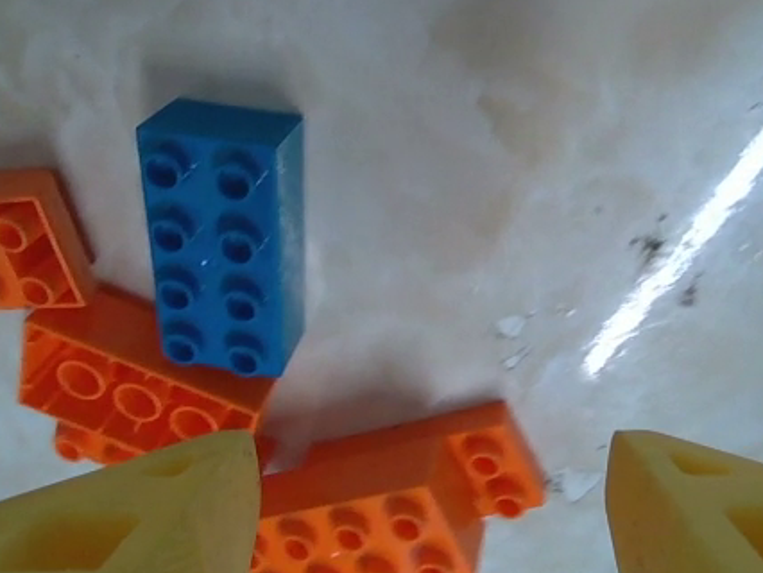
If the robot shifts sideways to the camera's left, does it go toward or away from the blue lego at (x=222, y=165)?
A: away from B: toward
B
If you cut the photo in half but wanted to keep the blue lego at (x=222, y=165), which half would you keep, right or left?
A: left B: right
A
